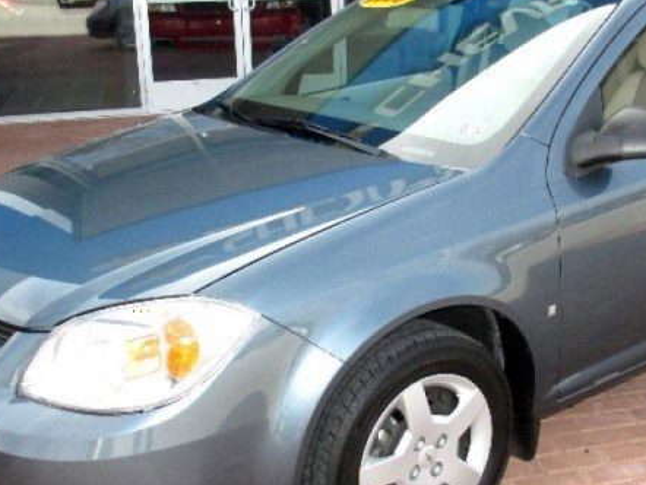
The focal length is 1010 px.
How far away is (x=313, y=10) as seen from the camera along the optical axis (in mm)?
10589

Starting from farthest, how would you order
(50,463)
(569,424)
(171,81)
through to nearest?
(171,81), (569,424), (50,463)

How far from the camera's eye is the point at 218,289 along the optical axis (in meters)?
2.55

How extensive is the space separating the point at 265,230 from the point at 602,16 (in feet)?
4.72

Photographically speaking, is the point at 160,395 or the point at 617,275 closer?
the point at 160,395

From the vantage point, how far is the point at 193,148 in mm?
3462

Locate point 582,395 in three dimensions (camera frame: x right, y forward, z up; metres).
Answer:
(0.86, 3.30, -0.51)

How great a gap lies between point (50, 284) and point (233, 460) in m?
0.67

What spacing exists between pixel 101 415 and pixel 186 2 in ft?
27.1

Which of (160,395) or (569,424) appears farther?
(569,424)

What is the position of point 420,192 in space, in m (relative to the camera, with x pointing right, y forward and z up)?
(0.28, 2.86, 0.14)

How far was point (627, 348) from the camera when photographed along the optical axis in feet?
11.1

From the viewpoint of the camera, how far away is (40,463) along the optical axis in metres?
2.47

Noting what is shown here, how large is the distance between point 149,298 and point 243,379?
31 centimetres

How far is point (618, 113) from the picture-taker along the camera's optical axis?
10.0ft

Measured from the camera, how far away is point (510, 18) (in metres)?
3.53

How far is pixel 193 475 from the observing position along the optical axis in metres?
2.49

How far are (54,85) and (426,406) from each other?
8.54 m

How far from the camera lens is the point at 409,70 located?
3.54 metres

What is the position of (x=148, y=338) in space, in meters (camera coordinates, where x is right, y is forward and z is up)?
(-0.42, 2.52, -0.23)

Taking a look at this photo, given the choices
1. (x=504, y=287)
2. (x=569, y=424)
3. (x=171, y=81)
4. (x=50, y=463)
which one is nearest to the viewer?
(x=50, y=463)

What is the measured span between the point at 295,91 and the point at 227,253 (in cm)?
138

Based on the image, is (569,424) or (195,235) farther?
(569,424)
